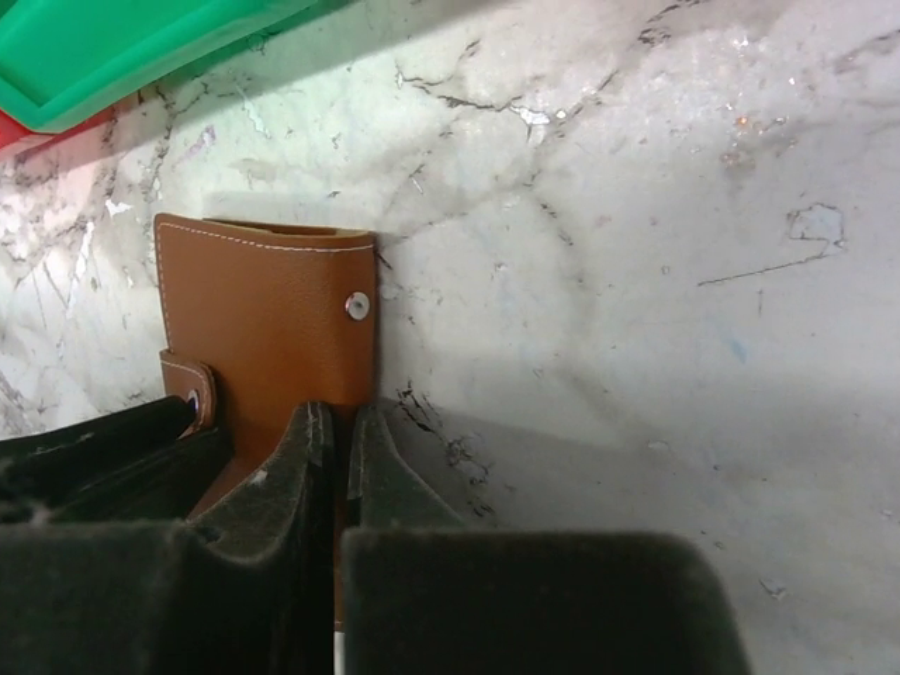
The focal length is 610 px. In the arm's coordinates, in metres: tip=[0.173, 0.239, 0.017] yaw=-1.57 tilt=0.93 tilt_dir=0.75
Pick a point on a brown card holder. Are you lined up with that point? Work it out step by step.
Brown card holder: pixel (265, 284)
Going straight down, the gripper lands at: (373, 409)
Offset right in the picture ≈ -0.022 m
Offset up in the picture ≈ 0.032 m
Picture right, in the arm's axes = (cos(yaw), sin(yaw)) = (cos(-1.57), sin(-1.57)) = (0.001, -1.000)
Picture up, in the arm's axes = (-sin(yaw), cos(yaw)) = (1.000, 0.001)
Move = offset right × picture right + offset up × picture up = -0.022 × (0.001, -1.000) + 0.032 × (1.000, 0.001) = (0.032, 0.022) m
Target = tip + move = (0.173, 0.239) + (0.032, 0.022) = (0.205, 0.261) m
Distance to move = √(0.032² + 0.022²) = 0.039 m
Lined up (within 0.02 m)? 0.039 ≥ 0.02, so no
